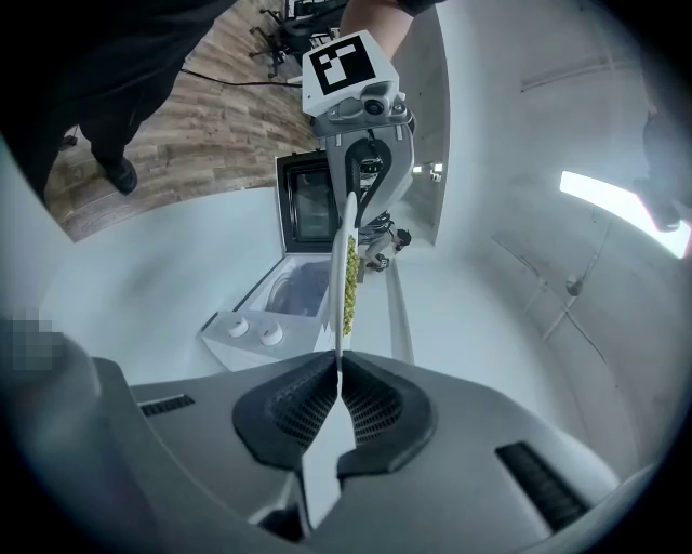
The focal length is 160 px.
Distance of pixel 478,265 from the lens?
226 centimeters
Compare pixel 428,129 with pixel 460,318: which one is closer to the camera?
pixel 460,318
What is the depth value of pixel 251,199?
41 centimeters
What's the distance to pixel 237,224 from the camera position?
38 centimeters
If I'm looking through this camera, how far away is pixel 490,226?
208 centimeters
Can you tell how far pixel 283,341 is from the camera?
25 centimeters
